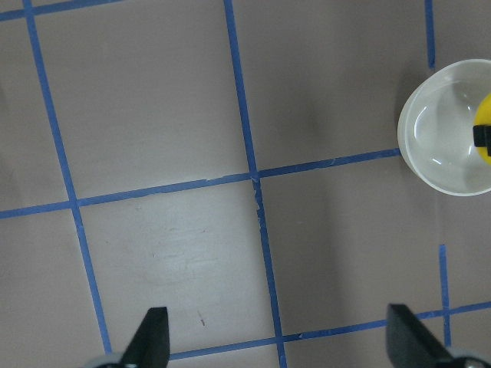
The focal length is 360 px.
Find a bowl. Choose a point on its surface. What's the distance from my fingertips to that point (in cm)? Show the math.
Where the fingertips would meet: at (275, 312), depth ≈ 16.0 cm
Bowl: at (435, 138), depth ≈ 46.0 cm
Forward = object depth - fingertip depth = 46.0 - 16.0 = 30.0 cm
Right of the fingertips ≈ 23.0 cm
Down from the fingertips ≈ -11.8 cm
Total distance = √(forward² + right² + down²) = √(30.0² + 23.0² + (-11.8)²) = 39.6 cm
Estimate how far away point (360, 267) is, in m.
0.49
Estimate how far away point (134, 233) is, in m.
0.47
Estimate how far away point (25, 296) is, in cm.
48.6
